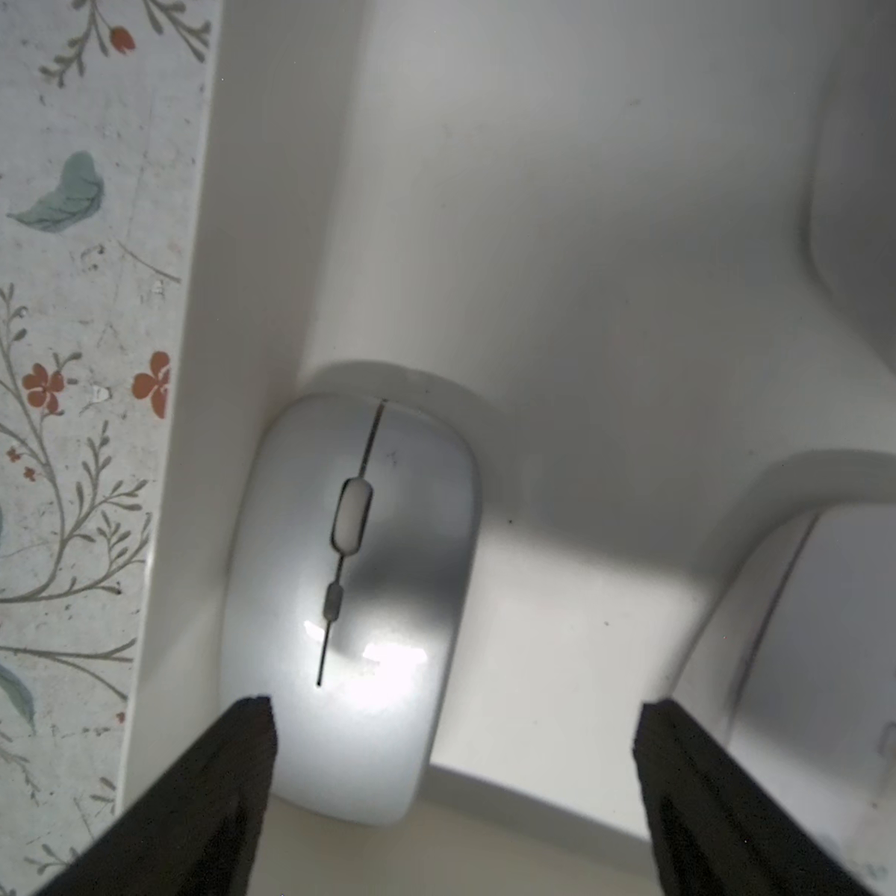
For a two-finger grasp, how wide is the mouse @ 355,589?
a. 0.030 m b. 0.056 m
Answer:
b
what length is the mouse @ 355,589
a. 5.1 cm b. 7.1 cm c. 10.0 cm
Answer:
c
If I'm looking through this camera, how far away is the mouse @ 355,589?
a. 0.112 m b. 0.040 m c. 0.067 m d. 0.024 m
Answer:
a
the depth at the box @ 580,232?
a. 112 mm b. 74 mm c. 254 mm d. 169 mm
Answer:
a
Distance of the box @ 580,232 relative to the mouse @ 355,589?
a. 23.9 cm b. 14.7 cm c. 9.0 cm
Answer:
c
